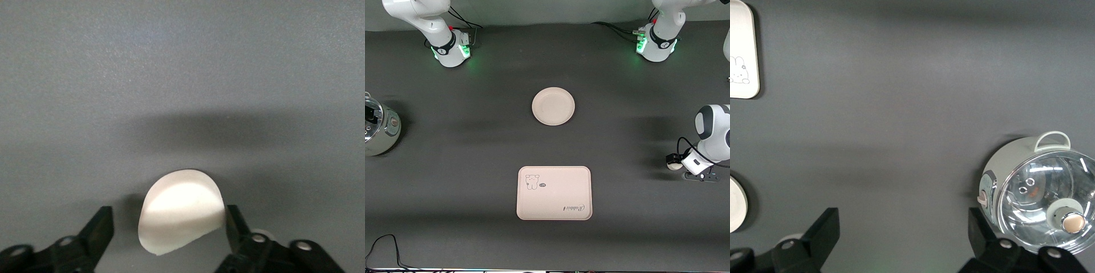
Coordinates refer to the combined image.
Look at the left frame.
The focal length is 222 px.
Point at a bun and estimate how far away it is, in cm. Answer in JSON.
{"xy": [180, 211], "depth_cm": 13.9}
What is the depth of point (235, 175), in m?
0.17
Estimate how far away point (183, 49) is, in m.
0.15
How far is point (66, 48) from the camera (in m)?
0.14
